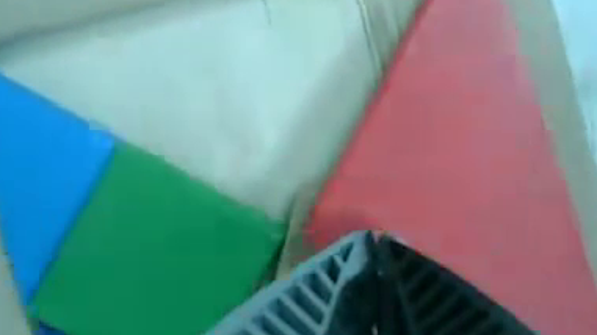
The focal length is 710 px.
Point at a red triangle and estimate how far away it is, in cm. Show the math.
Location: (448, 168)
Opposite edges: (313, 240), (556, 161)
Apparent span = √((556 − 313)² + (240 − 161)²) = 256 px
Physical span ≈ 4.9 cm
Distance = focal length × physical span / apparent span = 710 × 4.9 / 256 = 13.6 cm
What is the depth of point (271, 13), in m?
0.13
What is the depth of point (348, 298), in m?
0.11
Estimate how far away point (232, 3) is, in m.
0.13
